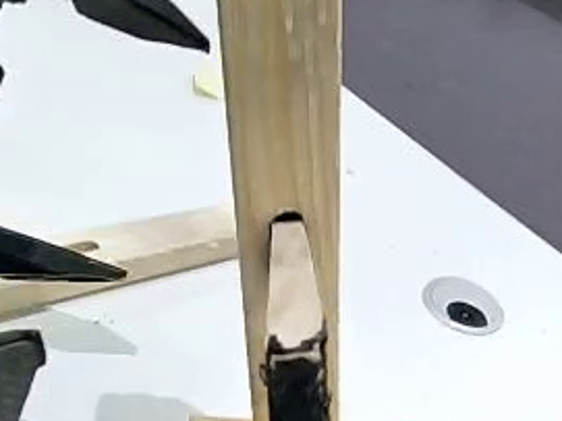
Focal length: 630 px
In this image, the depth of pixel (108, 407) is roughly 30.0 cm.
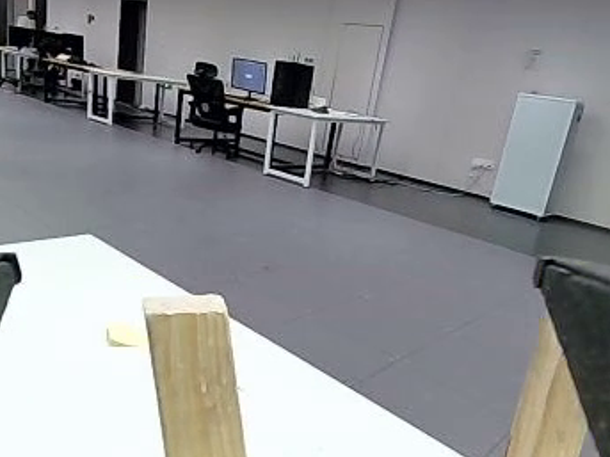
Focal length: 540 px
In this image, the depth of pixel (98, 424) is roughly 48.4 cm.
